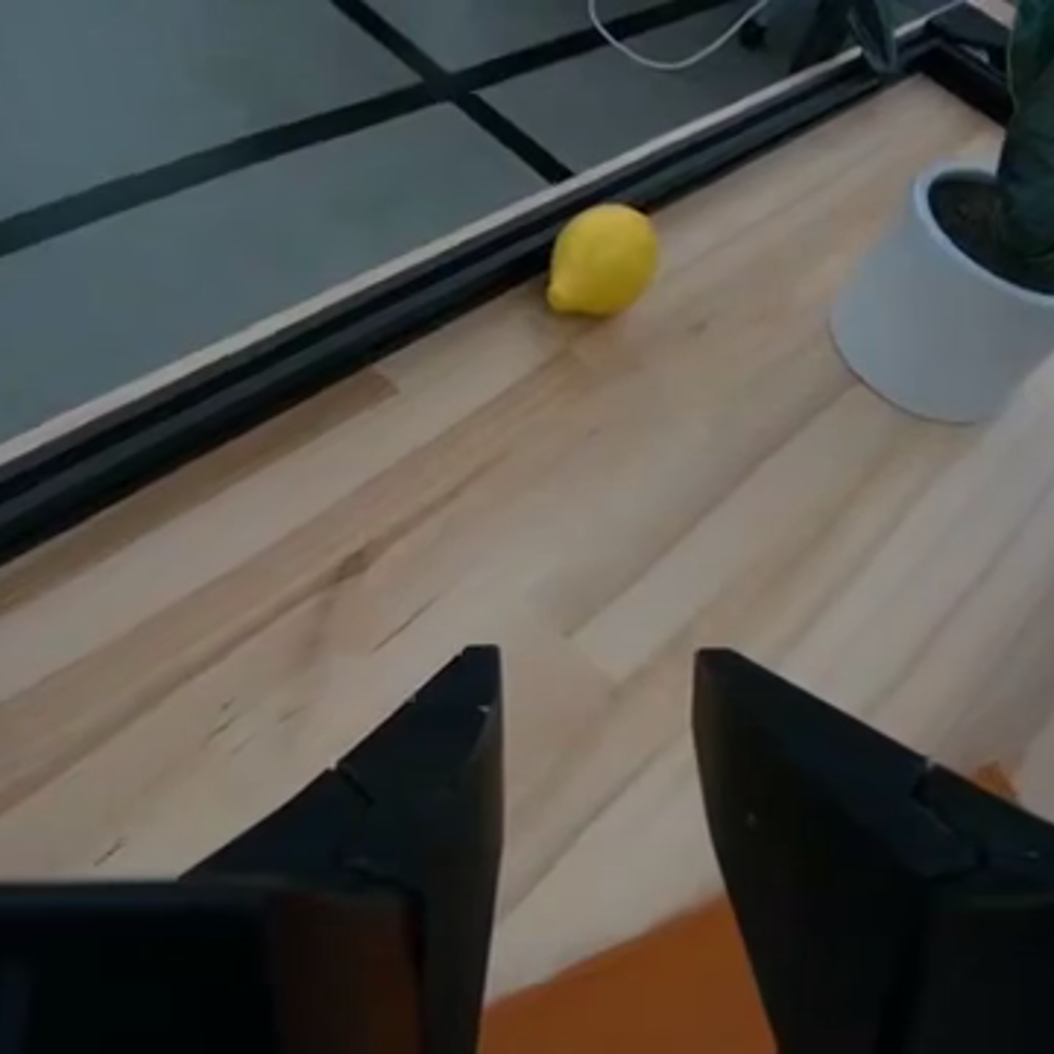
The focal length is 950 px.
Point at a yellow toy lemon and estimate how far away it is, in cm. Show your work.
Location: (604, 264)
Opposite edges: (603, 206), (603, 314)
Size in the image = 314 − 206 = 108 px
Real size ≈ 4.5 cm
Depth = focal length × real size ÷ size in the image = 950 × 4.5 ÷ 108 = 39.6 cm
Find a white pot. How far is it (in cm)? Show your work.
Location: (950, 332)
Opposite edges: (881, 243), (1048, 356)
Size in the image = √((1048 − 881)² + (356 − 243)²) = 202 px
Real size ≈ 8.7 cm
Depth = focal length × real size ÷ size in the image = 950 × 8.7 ÷ 202 = 40.9 cm
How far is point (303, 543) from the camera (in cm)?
32.1
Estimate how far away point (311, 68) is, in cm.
194.0
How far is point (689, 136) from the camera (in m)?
0.491
